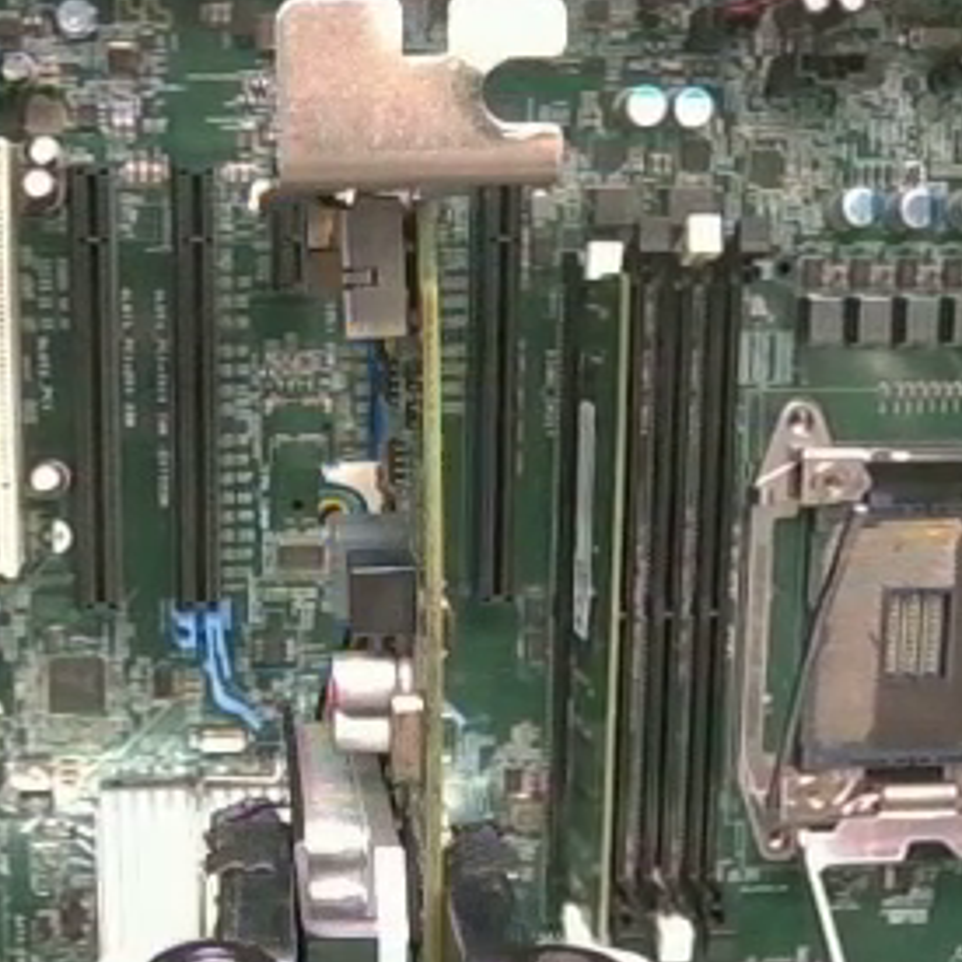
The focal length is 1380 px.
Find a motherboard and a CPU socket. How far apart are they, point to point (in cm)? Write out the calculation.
Motherboard: pixel (218, 400), depth ≈ 28.3 cm
CPU socket: pixel (914, 610), depth ≈ 29.9 cm
Gap in the image plane ≈ 15.8 cm
Depth gap = 29.9 − 28.3 = 1.6 cm
Straight-line distance = √(gap in the image plane² + depth gap²) = √(15.8² + 1.6²) = 15.9 cm
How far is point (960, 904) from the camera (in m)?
0.311
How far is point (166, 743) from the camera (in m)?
0.294
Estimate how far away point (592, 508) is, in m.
0.281
